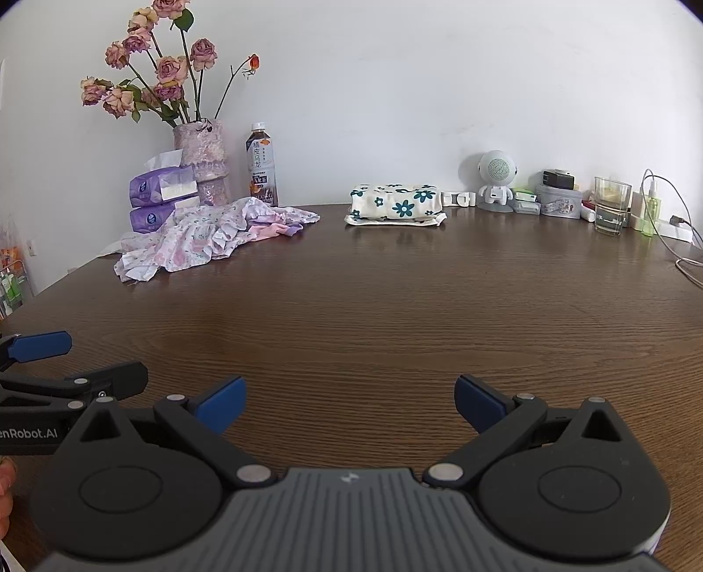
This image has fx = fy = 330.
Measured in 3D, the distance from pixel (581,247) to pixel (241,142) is 778mm.
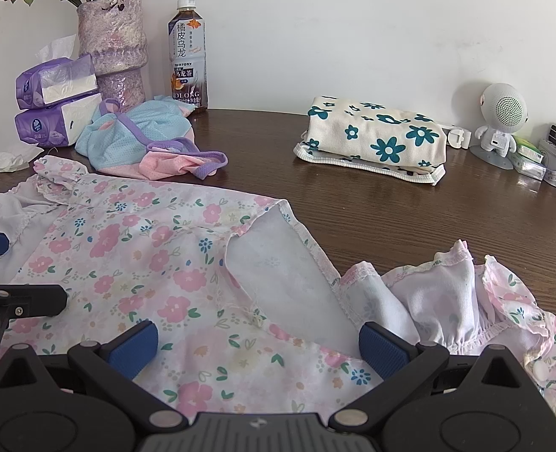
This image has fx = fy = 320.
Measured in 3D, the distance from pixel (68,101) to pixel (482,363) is 535mm.
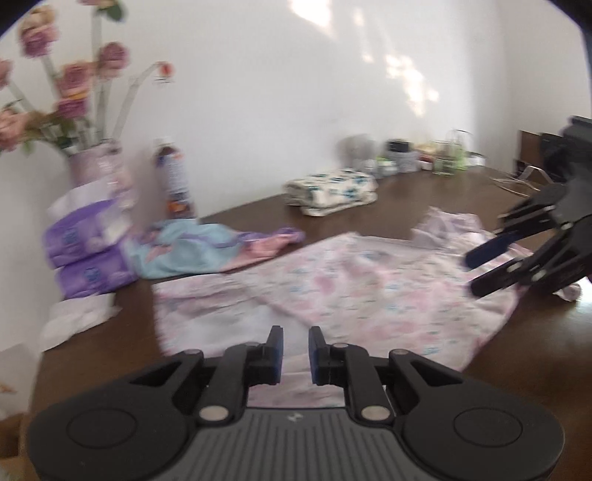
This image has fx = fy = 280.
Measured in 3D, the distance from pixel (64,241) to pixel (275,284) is 340mm.
